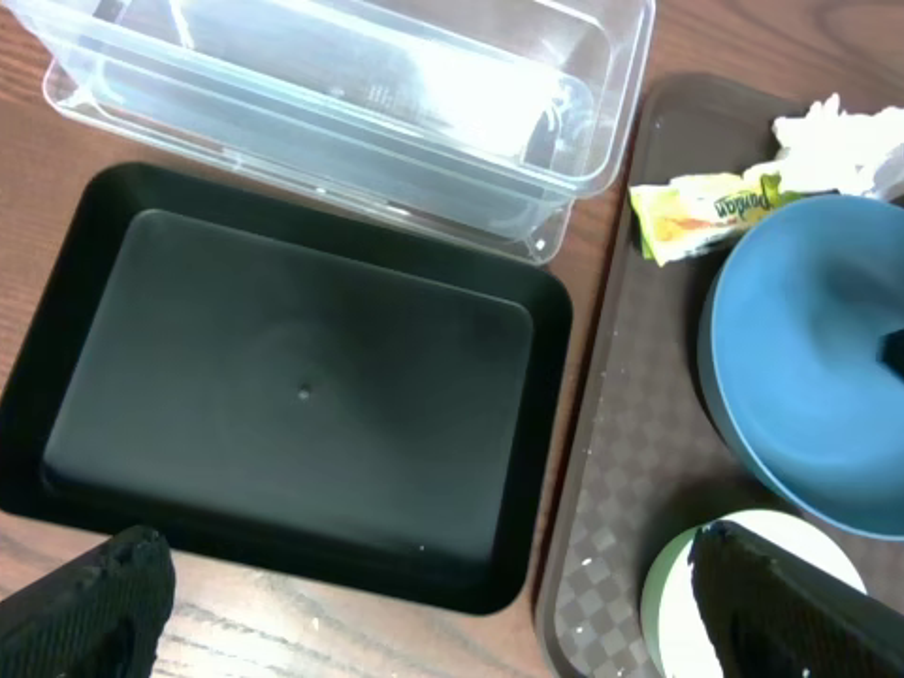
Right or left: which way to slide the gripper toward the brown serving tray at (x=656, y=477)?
In the photo, the brown serving tray at (x=656, y=477) is found to the right of the gripper.

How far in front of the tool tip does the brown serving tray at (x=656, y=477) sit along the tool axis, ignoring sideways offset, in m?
The gripper's remaining advance to be level with the brown serving tray at (x=656, y=477) is 0.220 m.

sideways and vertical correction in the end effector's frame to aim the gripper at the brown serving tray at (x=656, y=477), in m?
To center the brown serving tray at (x=656, y=477) on the tool axis, the gripper moves 0.135 m to the right and 0.161 m down.

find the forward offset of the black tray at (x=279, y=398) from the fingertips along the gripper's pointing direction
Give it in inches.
Looking down the gripper's axis, the fingertips are behind the black tray at (x=279, y=398) by 8.8 in.

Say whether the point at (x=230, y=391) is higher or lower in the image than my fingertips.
In the image, the point at (x=230, y=391) appears higher than the fingertips.

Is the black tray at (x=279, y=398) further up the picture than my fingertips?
Yes.

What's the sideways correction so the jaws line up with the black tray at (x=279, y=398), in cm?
The arm's lateral step to align the jaws with the black tray at (x=279, y=398) is 8.4 cm to the left.

